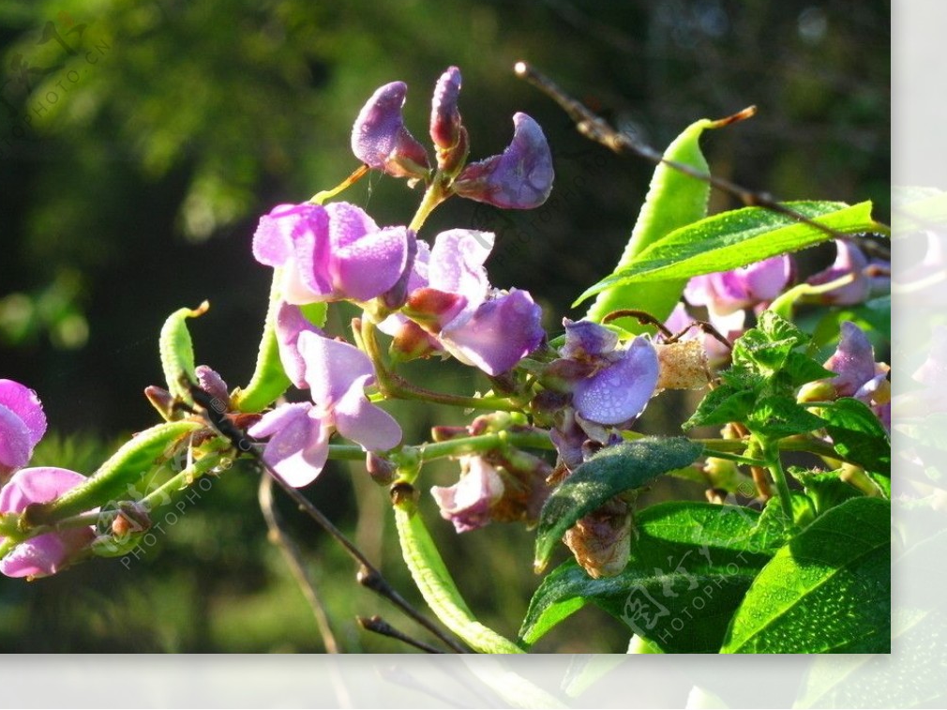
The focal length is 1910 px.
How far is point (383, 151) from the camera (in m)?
0.423
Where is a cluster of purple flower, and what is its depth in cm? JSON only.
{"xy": [395, 279], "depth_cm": 39.2}
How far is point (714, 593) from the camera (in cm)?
42.2
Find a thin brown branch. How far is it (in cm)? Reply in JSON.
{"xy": [653, 156], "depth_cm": 40.5}
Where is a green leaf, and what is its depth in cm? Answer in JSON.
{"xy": [737, 241], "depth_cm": 41.8}
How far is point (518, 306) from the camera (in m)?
0.395
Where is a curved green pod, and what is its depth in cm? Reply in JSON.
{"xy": [659, 222], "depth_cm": 45.9}
